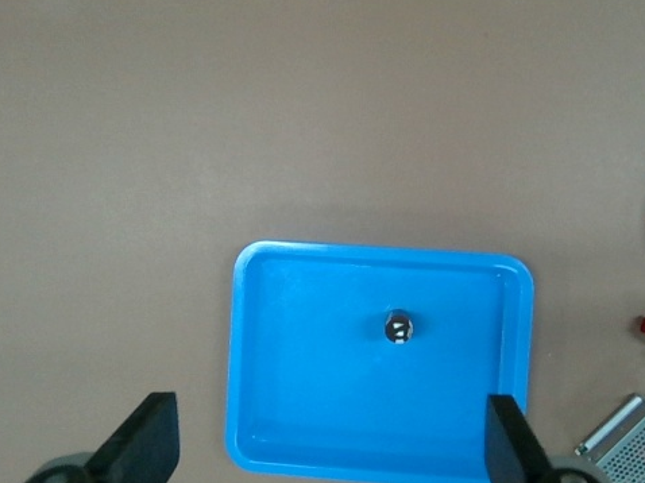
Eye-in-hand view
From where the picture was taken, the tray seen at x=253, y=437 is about 62.7 cm away.
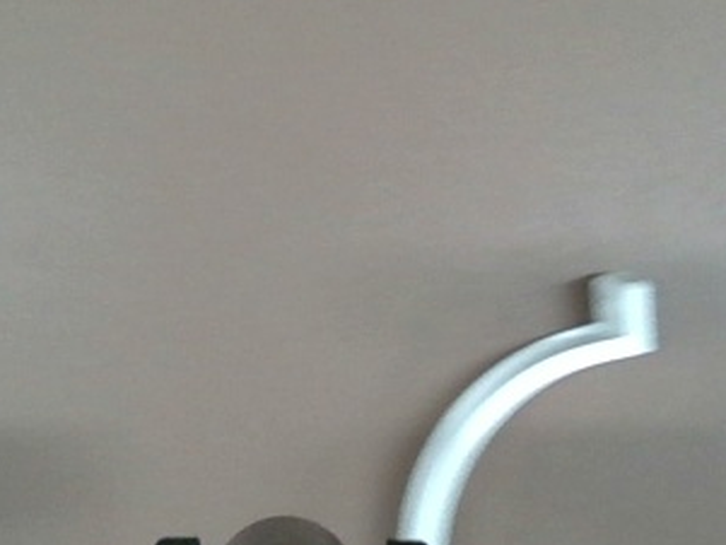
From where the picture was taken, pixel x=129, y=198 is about 32.3 cm away.
